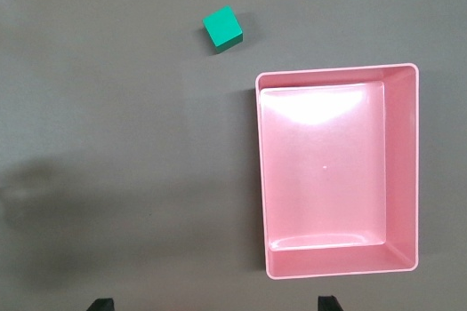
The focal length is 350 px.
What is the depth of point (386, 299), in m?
0.66
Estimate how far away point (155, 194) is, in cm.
63.7
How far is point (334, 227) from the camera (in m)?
0.64
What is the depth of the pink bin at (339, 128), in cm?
57.6
